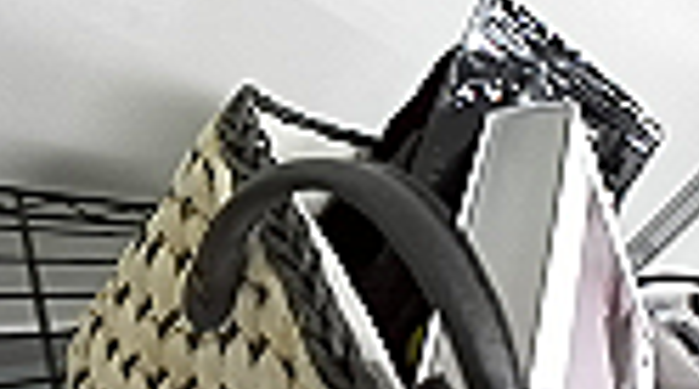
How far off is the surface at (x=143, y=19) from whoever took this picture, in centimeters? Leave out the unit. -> 37
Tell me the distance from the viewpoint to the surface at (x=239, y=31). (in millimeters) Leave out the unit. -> 408
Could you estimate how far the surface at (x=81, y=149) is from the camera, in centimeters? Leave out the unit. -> 41
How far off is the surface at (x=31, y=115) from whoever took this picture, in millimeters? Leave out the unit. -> 371
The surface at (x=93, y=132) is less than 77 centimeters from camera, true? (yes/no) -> yes
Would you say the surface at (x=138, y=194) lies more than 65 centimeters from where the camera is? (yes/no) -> no
